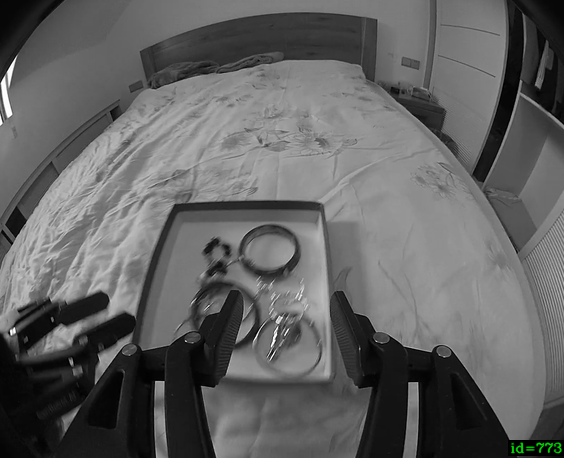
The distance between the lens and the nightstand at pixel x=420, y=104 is 1.11 metres.
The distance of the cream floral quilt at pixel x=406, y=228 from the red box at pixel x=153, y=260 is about 0.32 metres.
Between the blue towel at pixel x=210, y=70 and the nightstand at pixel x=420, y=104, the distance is 1.43 metres.
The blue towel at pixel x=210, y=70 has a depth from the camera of 1.12 metres.
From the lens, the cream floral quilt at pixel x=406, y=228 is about 0.26 metres away.
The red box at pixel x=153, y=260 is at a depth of 0.23 metres.
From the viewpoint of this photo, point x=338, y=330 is 0.10 metres away.
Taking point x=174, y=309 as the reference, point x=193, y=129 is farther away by 0.34 metres.
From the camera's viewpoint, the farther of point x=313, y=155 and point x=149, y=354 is point x=313, y=155.
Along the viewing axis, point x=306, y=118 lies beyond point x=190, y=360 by 0.48 metres.
